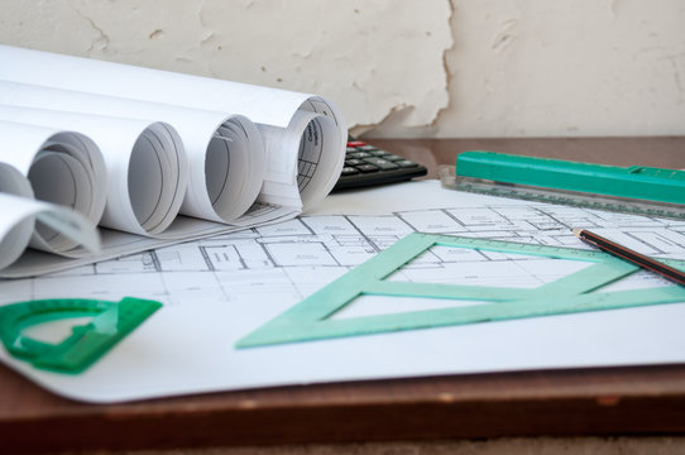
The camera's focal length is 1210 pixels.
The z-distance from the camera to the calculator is 4.0 feet.
